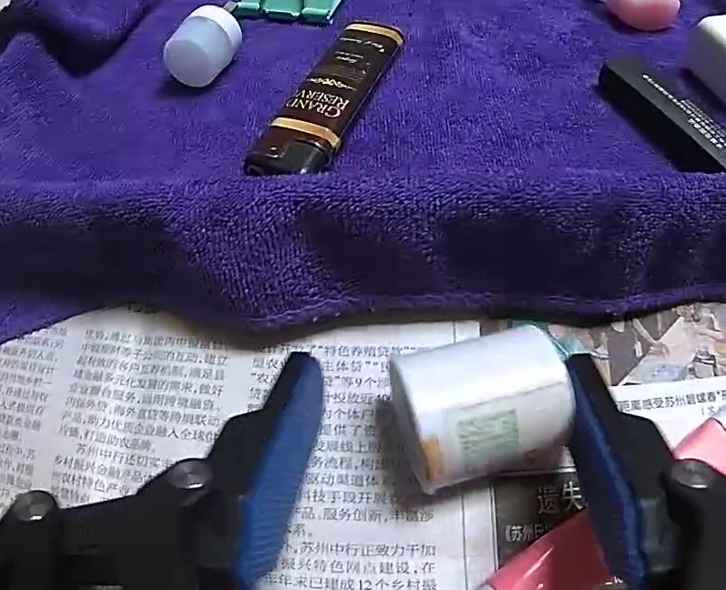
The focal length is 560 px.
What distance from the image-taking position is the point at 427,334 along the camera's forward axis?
137 millimetres

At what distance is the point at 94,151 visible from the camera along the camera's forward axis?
16.8 centimetres

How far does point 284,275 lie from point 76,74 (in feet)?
0.46

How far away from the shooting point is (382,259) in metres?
0.12

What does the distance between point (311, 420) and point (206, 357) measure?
3.6cm

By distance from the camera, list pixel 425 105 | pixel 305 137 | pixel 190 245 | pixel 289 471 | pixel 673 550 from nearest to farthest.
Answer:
pixel 673 550, pixel 289 471, pixel 190 245, pixel 305 137, pixel 425 105

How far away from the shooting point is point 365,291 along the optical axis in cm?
13.1

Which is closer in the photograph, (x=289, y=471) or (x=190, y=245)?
(x=289, y=471)

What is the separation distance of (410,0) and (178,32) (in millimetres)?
98

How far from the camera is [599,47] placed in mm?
190

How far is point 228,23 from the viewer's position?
17.4 centimetres

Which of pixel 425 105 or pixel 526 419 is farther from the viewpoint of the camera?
pixel 425 105

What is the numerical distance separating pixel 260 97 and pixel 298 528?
134mm

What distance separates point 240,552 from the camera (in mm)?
69

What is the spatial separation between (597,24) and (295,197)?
0.550 feet

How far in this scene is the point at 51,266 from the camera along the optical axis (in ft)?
0.43

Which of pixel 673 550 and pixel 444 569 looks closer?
pixel 673 550

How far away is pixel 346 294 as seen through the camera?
130mm

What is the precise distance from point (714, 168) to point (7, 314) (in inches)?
8.53

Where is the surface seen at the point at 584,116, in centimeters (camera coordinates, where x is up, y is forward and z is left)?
(5.9, 17.0, -7.4)

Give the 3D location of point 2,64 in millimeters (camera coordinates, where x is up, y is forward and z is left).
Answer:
(73, 151, 127)

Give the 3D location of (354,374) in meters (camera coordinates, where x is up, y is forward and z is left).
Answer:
(-0.019, 0.132, 0.002)

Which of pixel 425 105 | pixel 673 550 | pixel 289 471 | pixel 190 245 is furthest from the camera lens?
pixel 425 105
